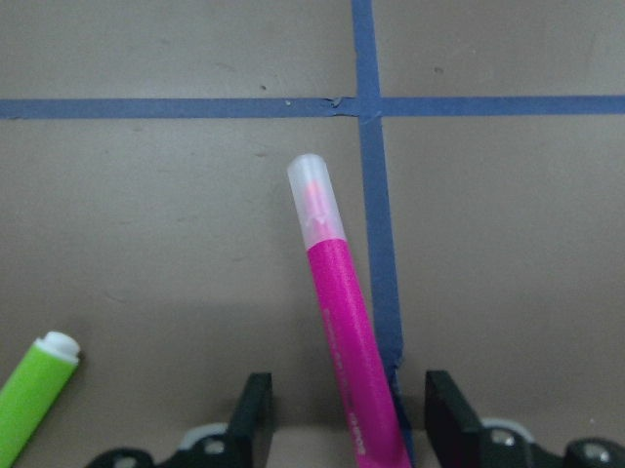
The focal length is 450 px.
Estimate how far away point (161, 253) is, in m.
0.175
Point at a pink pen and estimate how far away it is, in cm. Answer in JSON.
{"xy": [363, 387], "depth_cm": 14.4}
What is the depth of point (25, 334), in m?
0.163
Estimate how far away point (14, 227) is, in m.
0.177
